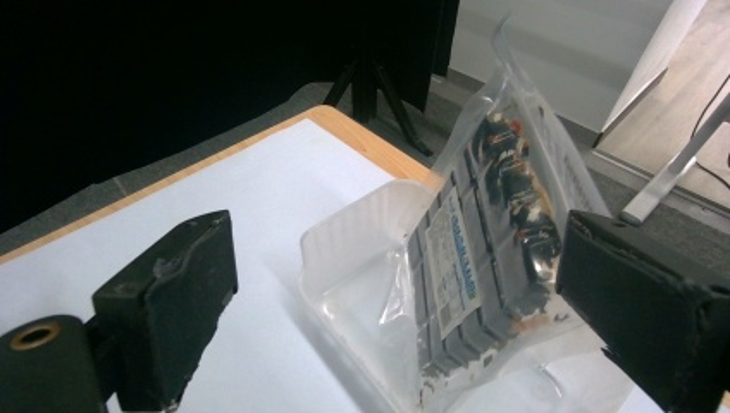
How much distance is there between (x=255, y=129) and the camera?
5.246 ft

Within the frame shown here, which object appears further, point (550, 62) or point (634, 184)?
point (550, 62)

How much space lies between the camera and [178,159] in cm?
149.7

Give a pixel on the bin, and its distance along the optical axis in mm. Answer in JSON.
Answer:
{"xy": [345, 236], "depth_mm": 354}

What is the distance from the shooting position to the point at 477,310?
22.2 centimetres

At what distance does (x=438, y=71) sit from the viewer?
1956mm

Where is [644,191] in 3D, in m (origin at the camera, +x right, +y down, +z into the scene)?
(1.010, -0.051, 1.338)

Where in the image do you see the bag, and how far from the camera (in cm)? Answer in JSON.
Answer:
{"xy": [481, 250], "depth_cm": 22.8}

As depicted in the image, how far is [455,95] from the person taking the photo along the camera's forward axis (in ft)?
6.128

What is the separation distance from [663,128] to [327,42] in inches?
60.76

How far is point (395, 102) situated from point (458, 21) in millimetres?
579

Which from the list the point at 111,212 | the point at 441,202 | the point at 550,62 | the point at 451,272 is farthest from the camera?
the point at 550,62

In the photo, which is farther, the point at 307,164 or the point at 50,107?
the point at 50,107

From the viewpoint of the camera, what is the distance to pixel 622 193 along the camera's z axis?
1.388 m

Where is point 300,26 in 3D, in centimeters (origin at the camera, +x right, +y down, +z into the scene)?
(-26.0, -73.2, 152.0)

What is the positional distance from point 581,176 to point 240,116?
159.3cm

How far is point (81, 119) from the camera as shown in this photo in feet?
3.896

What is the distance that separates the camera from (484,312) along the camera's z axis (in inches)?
8.43

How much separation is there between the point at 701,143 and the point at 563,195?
156.6cm
